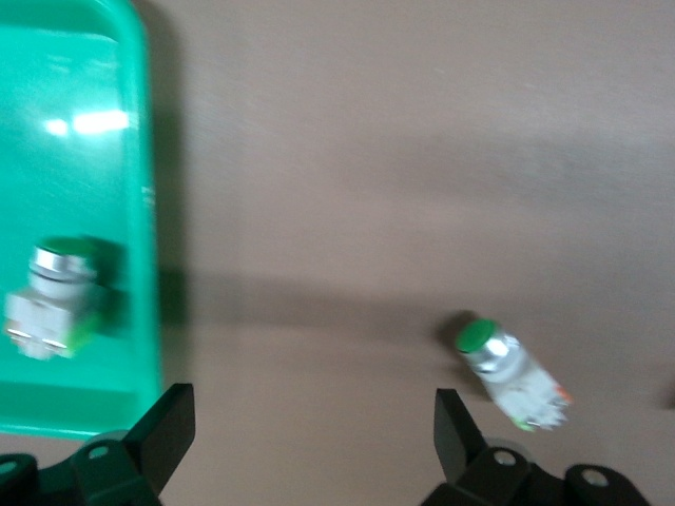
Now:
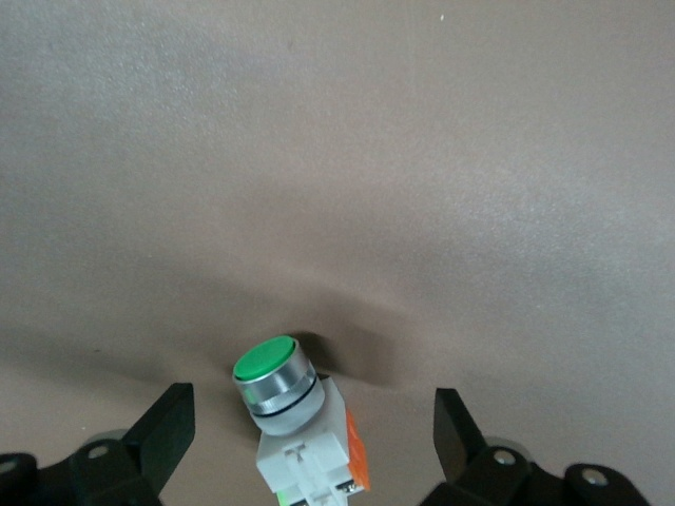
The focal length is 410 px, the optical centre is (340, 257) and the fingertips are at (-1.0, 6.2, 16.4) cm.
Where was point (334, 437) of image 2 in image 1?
[538, 372]
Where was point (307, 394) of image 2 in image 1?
[510, 351]
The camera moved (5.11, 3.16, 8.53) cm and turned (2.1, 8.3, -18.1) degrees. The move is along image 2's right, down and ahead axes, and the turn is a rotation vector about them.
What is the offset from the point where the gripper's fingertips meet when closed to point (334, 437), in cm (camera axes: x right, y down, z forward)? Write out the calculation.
Match in image 1: (538, 372)
Lens distortion: small
With the camera's turn undone = (538, 372) rotated by (-2.1, -8.3, 18.1) degrees = (427, 427)
Parallax in x = 427 - 334 = 93 px
Pixels from centre = 427 - 340 = 87 px
Depth = (focal length * move right - pixels from centre * move ahead) / parallax = (410 * 5.11 - 87 * 8.53) / 93 = (2095.1 - 742.11) / 93 = 1352.99 / 93 = 14.5 cm
Right of the camera = (x - centre x) * depth / focal length = (334 - 340) * 14.5 / 410 = -0.2 cm
Down from the camera = (y - centre y) * depth / focal length = (437 - 257) * 14.5 / 410 = 6.4 cm
From the fingertips = (right, down, depth) - fingertips = (-0.2, 6.4, 14.5) - (-1.0, 6.2, 16.4) = (0.8, 0.2, -1.9) cm
If I closed now, would that point be between the fingertips? yes
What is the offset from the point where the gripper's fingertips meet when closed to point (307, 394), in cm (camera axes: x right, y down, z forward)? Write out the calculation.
Match in image 1: (510, 351)
Lens distortion: small
With the camera's turn undone = (510, 351) rotated by (-2.1, -8.3, 18.1) degrees = (408, 400)
Parallax in x = 408 - 307 = 101 px
Pixels from centre = 408 - 340 = 68 px
Depth = (focal length * move right - pixels from centre * move ahead) / parallax = (410 * 5.11 - 68 * 8.53) / 101 = (2095.1 - 580.04) / 101 = 1515.06 / 101 = 15.0 cm
Right of the camera = (x - centre x) * depth / focal length = (307 - 340) * 15.0 / 410 = -1.2 cm
Down from the camera = (y - centre y) * depth / focal length = (394 - 257) * 15.0 / 410 = 5.0 cm
From the fingertips = (right, down, depth) - fingertips = (-1.2, 5.0, 15.0) - (-1.0, 6.2, 16.4) = (-0.2, -1.2, -1.4) cm
If I closed now, would that point be between the fingertips? maybe
